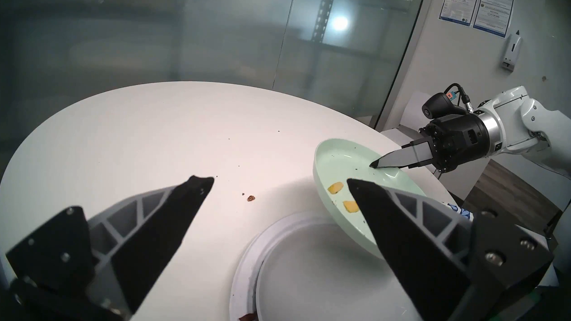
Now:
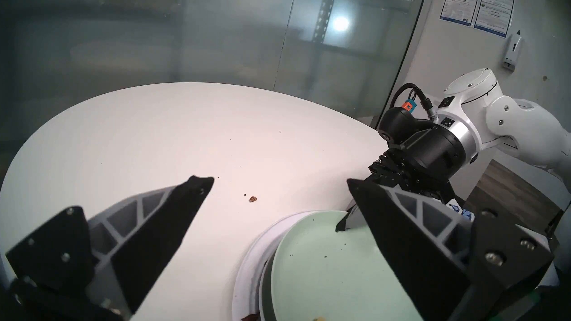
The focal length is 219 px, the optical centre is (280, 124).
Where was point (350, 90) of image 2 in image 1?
[349, 89]
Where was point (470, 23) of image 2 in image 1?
[469, 23]
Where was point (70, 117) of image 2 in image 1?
[69, 116]
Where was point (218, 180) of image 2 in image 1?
[217, 179]
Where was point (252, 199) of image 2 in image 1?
[250, 198]
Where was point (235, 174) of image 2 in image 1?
[234, 173]
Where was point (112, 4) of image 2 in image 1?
[111, 3]
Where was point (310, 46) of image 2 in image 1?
[309, 45]
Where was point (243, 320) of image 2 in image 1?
[240, 319]
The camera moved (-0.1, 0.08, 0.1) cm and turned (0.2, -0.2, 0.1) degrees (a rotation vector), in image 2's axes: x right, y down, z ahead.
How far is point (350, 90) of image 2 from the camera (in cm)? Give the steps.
Match in image 1: (349, 89)
Lens distortion: small
Corrected for the turn = (349, 89) rotated by (-0.2, 0.2, -0.1) degrees = (350, 90)
Parallax in x = 350 - 350 = 0 px, too small to triangulate
Depth ≈ 158.8 cm
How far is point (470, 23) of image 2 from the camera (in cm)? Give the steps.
Match in image 1: (469, 23)
Lens distortion: too large to triangulate
Depth ≈ 144.0 cm
